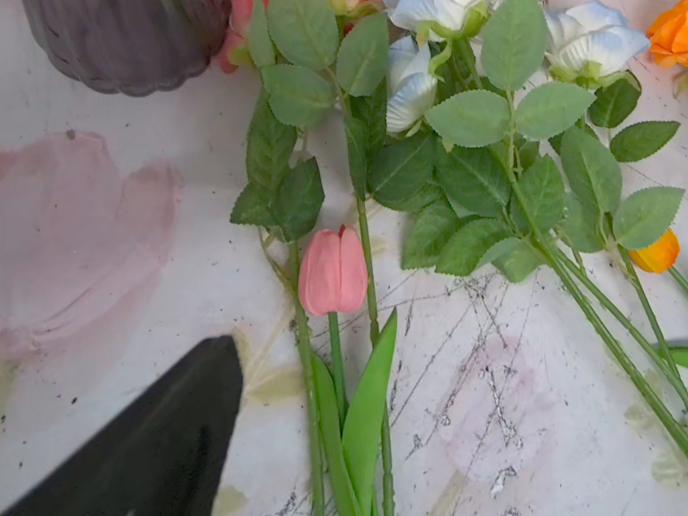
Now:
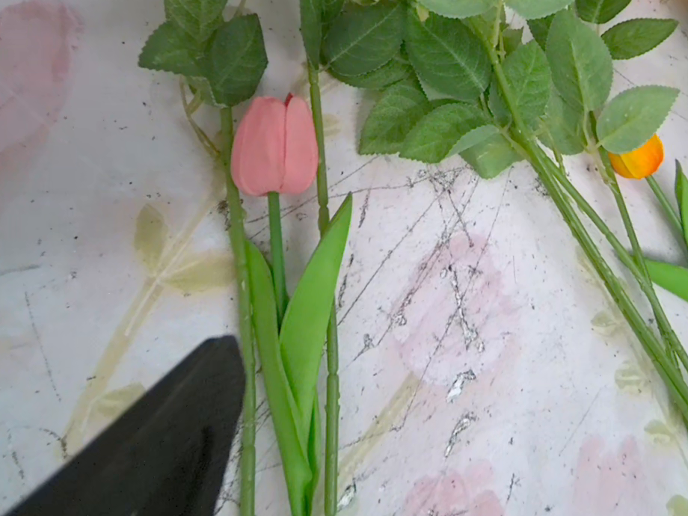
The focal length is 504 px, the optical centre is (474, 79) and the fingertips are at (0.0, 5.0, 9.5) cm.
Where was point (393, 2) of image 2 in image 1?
[425, 133]
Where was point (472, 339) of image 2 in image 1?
[510, 437]
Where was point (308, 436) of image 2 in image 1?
out of view
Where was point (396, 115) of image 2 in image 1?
[432, 232]
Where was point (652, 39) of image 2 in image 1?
[657, 140]
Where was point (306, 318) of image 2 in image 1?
[364, 421]
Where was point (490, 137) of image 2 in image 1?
[515, 246]
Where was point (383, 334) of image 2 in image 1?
[430, 434]
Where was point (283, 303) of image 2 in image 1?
[343, 409]
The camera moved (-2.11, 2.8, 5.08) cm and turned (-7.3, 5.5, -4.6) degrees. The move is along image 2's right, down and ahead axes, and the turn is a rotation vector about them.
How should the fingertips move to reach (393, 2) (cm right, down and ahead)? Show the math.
In image 1: (425, 133)
Lens distortion: small, but non-square pixels can throw off triangulation
Estimated depth ≈ 28.5 cm
Right of the camera ≈ -4.6 cm
Down from the camera ≈ -4.1 cm
Offset = (right, down, depth) - fingertips = (-4.6, -4.1, 28.5) - (0.0, 5.0, 9.5) = (-4.6, -9.1, 19.0) cm
Between the fingers? no
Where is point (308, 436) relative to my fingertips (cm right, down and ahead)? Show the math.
In image 1: out of view, so can't triangulate
Estimated depth ≈ 21.0 cm
Right of the camera ≈ -6.9 cm
Down from the camera ≈ 13.9 cm
Offset = (right, down, depth) - fingertips = (-6.9, 13.9, 21.0) - (0.0, 5.0, 9.5) = (-6.9, 8.9, 11.5) cm
Between the fingers? no
